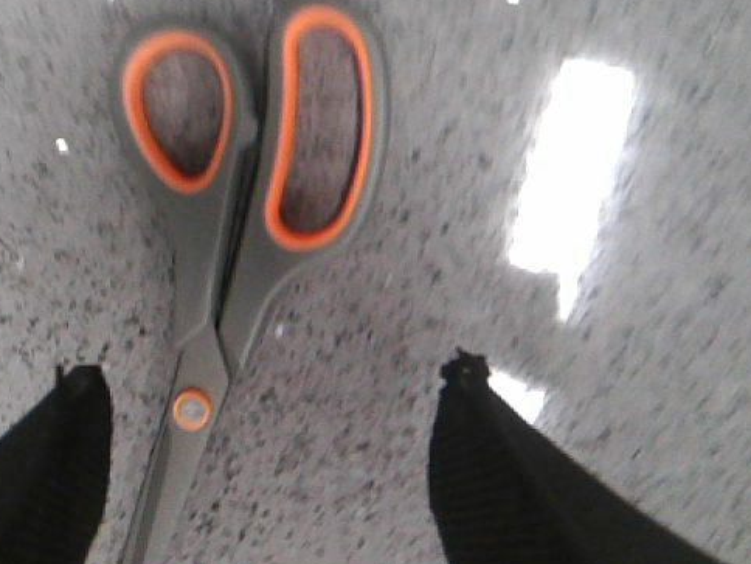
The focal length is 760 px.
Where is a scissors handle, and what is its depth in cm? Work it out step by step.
Pixel: (276, 249)
Opposite edges: (255, 183), (370, 204)
Span in the image = √((370 - 255)² + (204 - 183)²) = 117 px
Actual span ≈ 3.2 cm
Distance = focal length · actual span / span in the image = 760 · 3.2 / 117 = 20.8 cm
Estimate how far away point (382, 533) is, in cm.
21.9
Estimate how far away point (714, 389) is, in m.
0.201
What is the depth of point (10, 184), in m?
0.231
